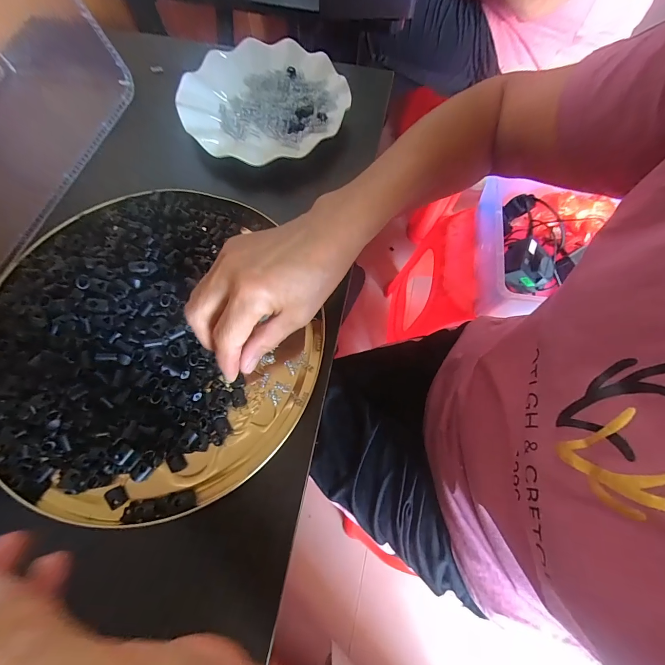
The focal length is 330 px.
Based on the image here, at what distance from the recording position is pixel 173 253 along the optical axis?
29.6 centimetres

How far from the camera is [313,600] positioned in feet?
2.728

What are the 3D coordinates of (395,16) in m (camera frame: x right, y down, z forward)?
(0.086, -0.428, 0.447)

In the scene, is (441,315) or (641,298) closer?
(641,298)

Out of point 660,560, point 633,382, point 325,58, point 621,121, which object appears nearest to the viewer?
point 660,560

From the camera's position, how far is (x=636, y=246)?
190 mm

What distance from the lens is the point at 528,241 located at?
60.2 centimetres

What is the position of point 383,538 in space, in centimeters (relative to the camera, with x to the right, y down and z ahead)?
(6.0, 24.4, 39.0)

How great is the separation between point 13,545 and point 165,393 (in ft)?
0.413

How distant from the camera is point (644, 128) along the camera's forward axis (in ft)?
0.661

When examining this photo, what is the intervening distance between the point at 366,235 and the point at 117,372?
21.5 cm

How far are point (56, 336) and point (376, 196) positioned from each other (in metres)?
0.258

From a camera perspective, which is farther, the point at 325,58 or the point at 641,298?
the point at 325,58

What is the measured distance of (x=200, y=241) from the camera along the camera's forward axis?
32.1 centimetres

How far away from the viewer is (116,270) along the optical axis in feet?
0.882

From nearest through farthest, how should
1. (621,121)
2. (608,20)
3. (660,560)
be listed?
(660,560) → (621,121) → (608,20)

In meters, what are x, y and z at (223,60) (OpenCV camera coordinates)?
(-0.130, -0.325, 0.394)

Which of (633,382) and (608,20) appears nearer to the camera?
(633,382)

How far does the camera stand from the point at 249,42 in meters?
0.396

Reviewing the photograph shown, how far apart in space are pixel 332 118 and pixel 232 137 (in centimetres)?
11.6

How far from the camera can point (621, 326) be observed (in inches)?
7.36

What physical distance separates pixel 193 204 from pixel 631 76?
1.170ft

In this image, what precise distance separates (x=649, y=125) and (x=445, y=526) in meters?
0.370
